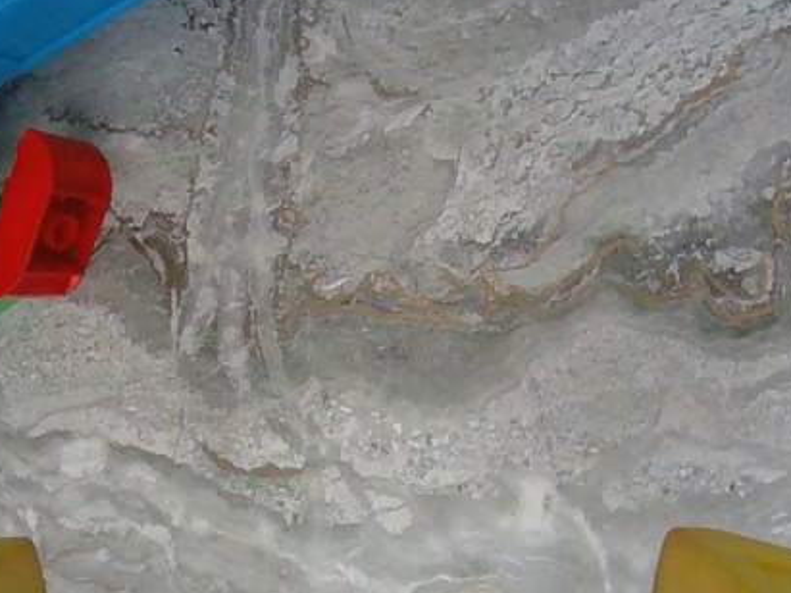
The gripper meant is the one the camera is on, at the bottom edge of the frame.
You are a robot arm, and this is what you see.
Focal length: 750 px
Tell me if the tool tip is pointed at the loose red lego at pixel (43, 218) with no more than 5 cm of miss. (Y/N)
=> N.
